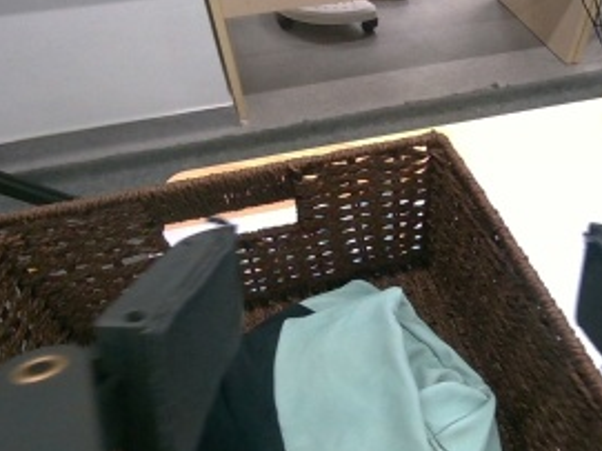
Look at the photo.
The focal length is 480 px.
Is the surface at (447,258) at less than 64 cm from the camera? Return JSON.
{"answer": true}

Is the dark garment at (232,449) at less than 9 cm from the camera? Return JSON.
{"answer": false}

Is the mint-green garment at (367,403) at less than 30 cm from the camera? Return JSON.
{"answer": true}

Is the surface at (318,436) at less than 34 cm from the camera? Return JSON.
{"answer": true}

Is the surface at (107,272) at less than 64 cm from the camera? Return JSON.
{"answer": true}

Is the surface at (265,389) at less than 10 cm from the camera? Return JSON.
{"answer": false}

